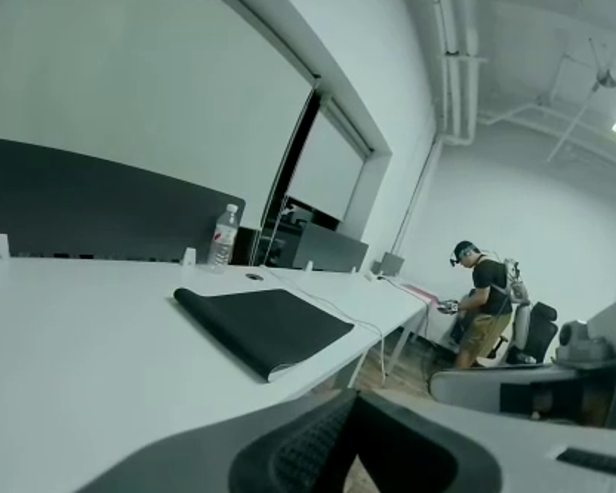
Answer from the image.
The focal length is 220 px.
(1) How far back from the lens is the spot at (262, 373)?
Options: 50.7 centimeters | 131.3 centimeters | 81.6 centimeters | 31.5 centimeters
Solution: 31.5 centimeters
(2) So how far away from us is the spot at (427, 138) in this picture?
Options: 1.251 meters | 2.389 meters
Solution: 2.389 meters
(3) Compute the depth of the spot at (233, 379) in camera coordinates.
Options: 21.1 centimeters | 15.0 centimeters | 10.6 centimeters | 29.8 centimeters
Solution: 29.8 centimeters
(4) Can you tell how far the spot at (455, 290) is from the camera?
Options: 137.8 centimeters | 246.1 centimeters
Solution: 246.1 centimeters
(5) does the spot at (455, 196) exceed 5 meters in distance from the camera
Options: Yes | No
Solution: No
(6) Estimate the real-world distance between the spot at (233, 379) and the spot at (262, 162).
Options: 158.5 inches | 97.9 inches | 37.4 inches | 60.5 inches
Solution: 37.4 inches
